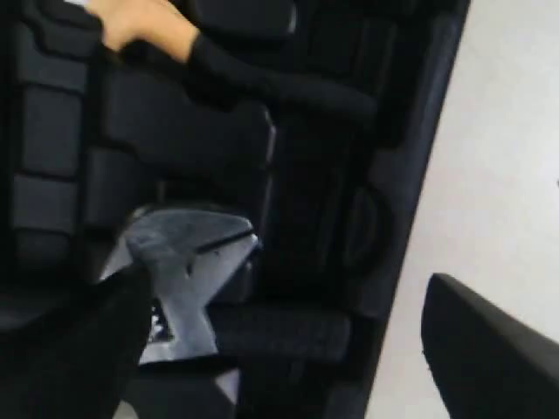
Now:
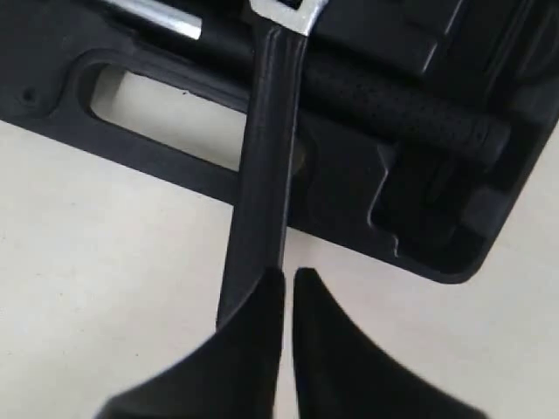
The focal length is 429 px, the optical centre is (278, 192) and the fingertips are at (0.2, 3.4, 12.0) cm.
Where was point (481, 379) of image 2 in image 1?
out of view
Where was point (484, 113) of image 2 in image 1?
[321, 312]
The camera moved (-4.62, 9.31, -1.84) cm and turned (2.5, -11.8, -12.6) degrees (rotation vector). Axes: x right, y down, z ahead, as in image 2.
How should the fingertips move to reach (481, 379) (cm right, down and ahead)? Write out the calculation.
Match in image 1: out of view, so can't triangulate
Depth by eye ~ 23.1 cm
Right of the camera = (x - centre x) * depth / focal length = (481 - 278) * 23.1 / 429 = 10.9 cm
Down from the camera = (y - centre y) * depth / focal length = (379 - 192) * 23.1 / 429 = 10.1 cm
Offset = (right, down, depth) - fingertips = (10.9, 10.1, 23.1) - (0.2, 3.4, 12.0) = (10.7, 6.7, 11.1) cm
Is that point where the fingertips would close? no
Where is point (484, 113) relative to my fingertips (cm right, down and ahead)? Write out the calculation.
Match in image 1: (321, 312)
Lens distortion: small
With the camera's turn undone = (321, 312) rotated by (-2.5, 11.8, 12.6) degrees = (383, 354)
Parallax in y = 354 - 113 = 241 px
Pixels from centre = 354 - 192 = 162 px
Depth = (focal length * move down - pixels from centre * move ahead) / parallax = (429 * 9.31 - 162 * (-1.84)) / 241 = (3993.99 - (-298.08)) / 241 = 4292.07 / 241 = 17.8 cm
Right of the camera ~ 8.4 cm
Down from the camera ~ -3.2 cm
Offset = (right, down, depth) - fingertips = (8.4, -3.2, 17.8) - (0.2, 3.4, 12.0) = (8.2, -6.6, 5.8) cm
Is that point where the fingertips would close? no
